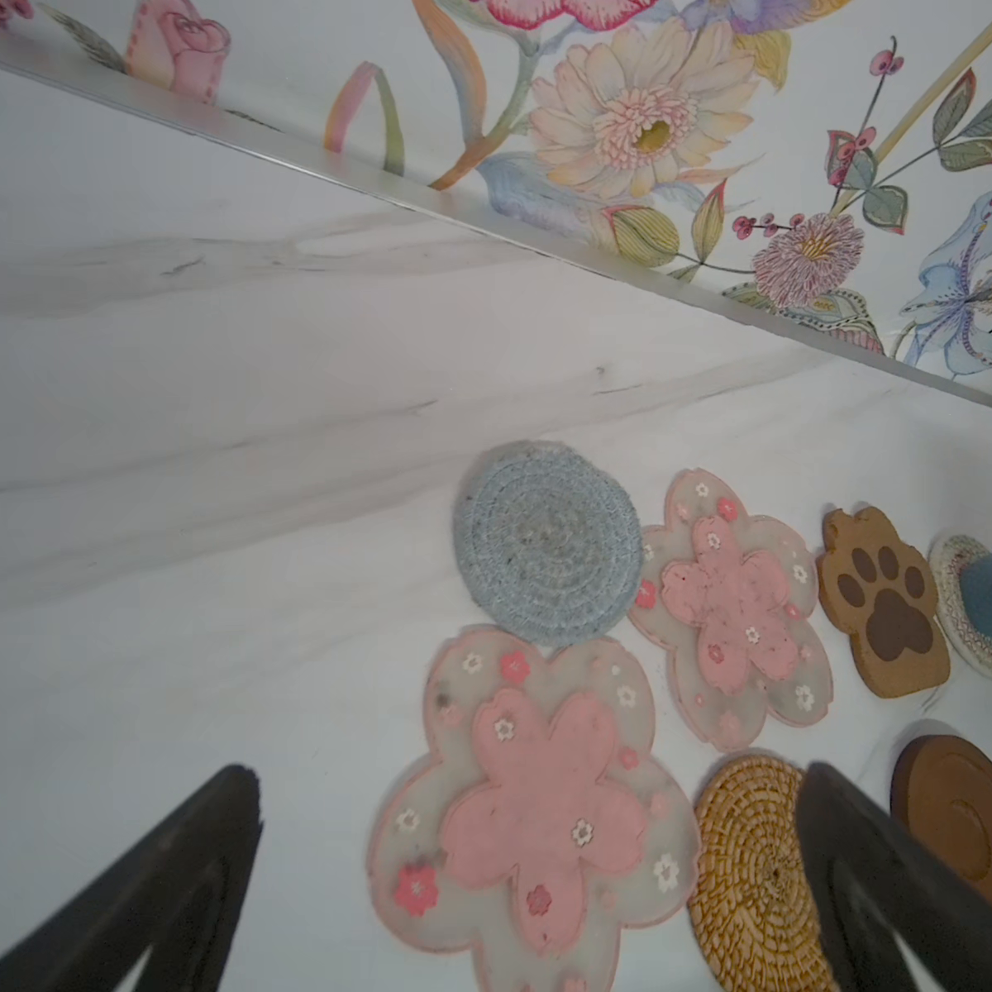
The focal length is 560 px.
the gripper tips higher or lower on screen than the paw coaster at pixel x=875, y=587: lower
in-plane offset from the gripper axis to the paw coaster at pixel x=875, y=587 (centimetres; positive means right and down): (24.5, 14.7)
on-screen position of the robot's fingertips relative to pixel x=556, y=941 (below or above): above
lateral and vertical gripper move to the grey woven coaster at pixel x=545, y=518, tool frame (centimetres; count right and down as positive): (1.2, 6.5)
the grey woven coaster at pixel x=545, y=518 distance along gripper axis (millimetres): 202
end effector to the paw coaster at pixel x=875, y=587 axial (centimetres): 25.1
